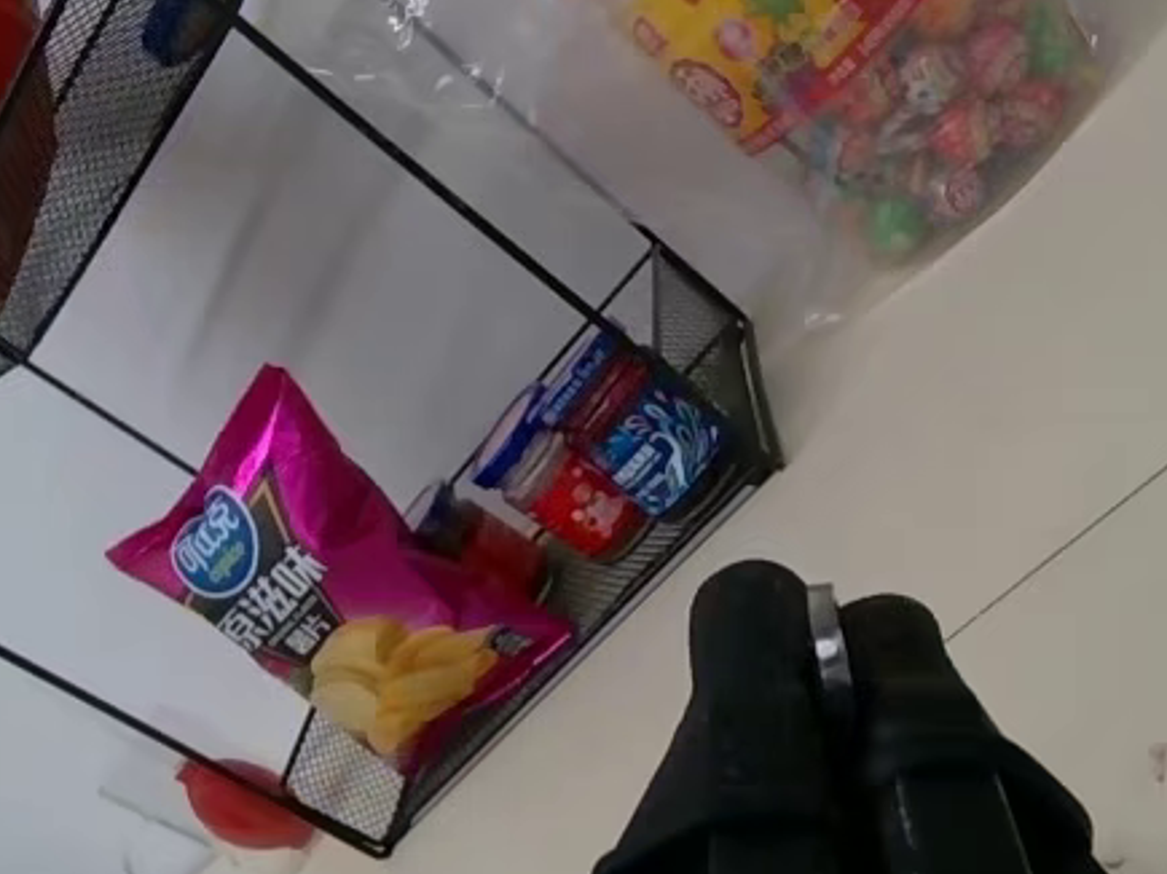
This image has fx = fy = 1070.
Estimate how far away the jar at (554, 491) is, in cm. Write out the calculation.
Actual span: about 8.3 cm
Endpoints: (499, 424), (609, 558)
Span in pixels = sqrt((609 - 499)^2 + (558 - 424)^2) = 173 px
Distance from the camera = focal length * actual span / span in pixels = 1070 * 8.3 / 173 = 51.3 cm
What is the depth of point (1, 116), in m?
0.405
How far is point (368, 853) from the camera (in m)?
0.529
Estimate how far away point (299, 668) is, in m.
0.498
